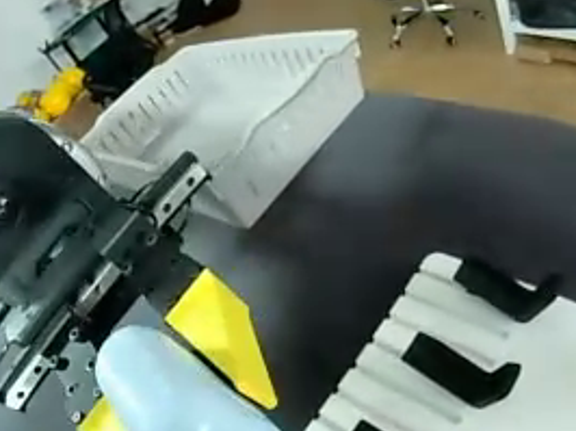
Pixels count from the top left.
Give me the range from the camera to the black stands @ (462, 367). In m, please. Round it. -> approximately 0.23 metres
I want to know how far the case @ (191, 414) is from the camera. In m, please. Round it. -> approximately 0.10 metres
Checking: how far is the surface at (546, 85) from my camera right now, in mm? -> approximately 1544 millimetres
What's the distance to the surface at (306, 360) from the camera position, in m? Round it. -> approximately 0.30 metres
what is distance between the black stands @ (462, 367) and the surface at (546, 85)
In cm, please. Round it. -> approximately 171 centimetres
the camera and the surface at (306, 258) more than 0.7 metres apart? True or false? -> false
